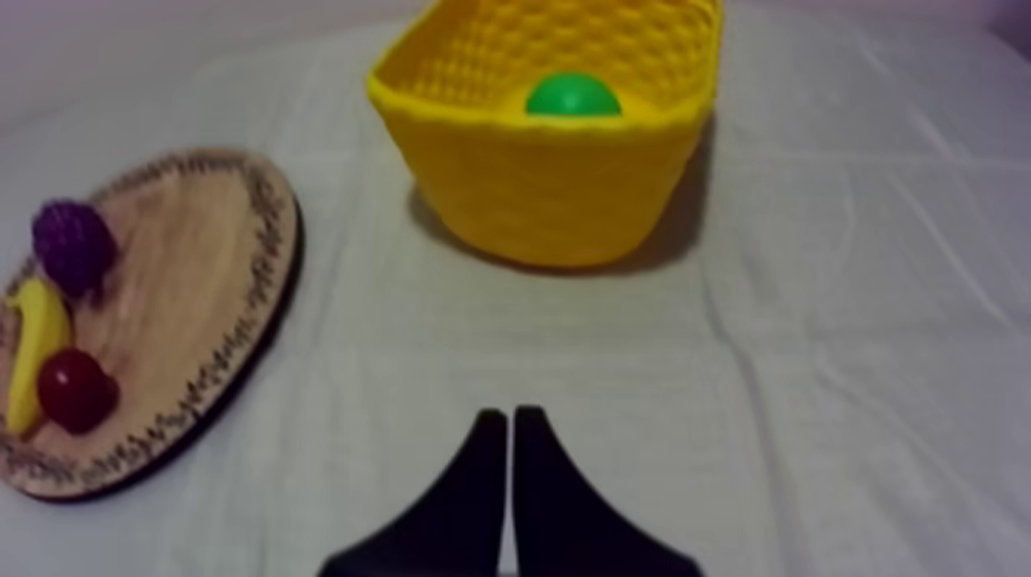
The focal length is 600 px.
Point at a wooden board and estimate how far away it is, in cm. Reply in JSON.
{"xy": [201, 214], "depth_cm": 38.8}
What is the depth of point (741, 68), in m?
0.478
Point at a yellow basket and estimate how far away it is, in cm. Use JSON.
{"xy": [545, 187], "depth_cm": 28.2}
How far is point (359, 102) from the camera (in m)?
0.474
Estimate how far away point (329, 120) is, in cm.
46.1
